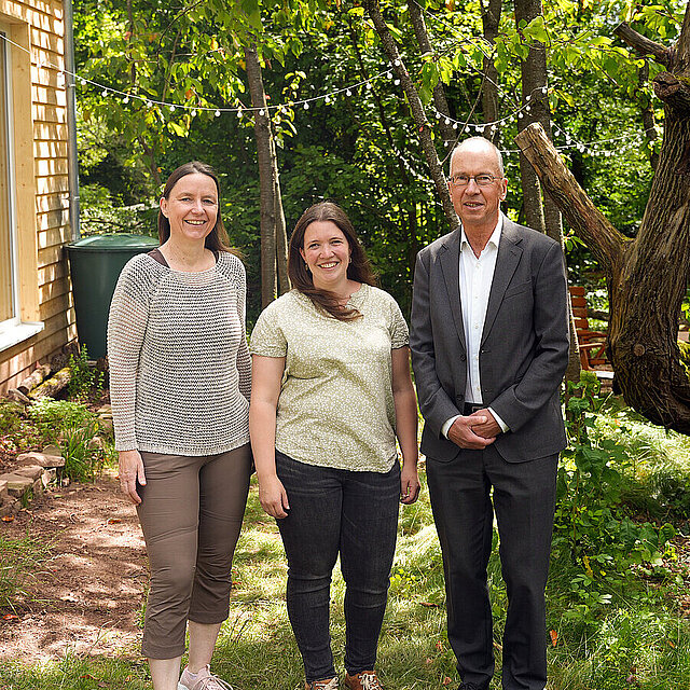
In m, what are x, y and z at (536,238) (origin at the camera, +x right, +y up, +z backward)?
(0.62, 0.34, -2.89)

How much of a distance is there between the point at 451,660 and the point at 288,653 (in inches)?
25.3

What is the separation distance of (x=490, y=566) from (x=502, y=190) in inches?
80.8

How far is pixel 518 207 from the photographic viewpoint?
439 inches

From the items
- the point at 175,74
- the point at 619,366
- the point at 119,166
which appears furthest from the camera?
the point at 119,166

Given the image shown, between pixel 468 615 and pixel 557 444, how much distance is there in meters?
0.69

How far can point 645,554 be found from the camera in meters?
3.75

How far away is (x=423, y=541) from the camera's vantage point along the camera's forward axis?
15.5 ft

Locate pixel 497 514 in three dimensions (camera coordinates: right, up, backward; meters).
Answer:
(0.51, -0.57, -3.00)

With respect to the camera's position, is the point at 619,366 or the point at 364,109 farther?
the point at 364,109

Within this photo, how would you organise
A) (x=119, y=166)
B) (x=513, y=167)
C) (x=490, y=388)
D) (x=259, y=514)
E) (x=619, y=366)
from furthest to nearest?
(x=119, y=166)
(x=513, y=167)
(x=259, y=514)
(x=619, y=366)
(x=490, y=388)

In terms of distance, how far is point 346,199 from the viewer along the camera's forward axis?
440 inches

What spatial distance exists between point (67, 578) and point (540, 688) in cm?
230

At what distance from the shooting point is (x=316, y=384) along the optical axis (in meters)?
2.95

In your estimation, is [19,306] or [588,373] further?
[19,306]

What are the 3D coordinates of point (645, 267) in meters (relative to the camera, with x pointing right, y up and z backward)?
(1.24, 0.32, -3.71)

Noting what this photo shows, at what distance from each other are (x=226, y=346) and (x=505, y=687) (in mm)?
1483

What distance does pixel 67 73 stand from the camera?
7445 millimetres

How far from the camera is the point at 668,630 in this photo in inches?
136

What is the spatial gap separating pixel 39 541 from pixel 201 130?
8.63 m

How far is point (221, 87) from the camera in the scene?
305 inches

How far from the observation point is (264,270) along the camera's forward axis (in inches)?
324
